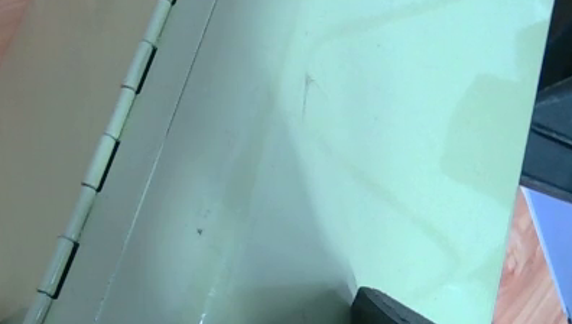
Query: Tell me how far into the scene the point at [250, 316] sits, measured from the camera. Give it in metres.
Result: 0.133
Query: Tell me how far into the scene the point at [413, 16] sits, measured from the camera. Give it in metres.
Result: 0.182
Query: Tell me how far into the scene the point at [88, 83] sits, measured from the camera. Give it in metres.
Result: 0.163
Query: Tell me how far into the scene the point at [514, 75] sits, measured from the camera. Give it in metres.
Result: 0.218
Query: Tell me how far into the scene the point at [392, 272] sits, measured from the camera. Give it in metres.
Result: 0.165
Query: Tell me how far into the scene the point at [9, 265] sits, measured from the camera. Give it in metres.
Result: 0.147
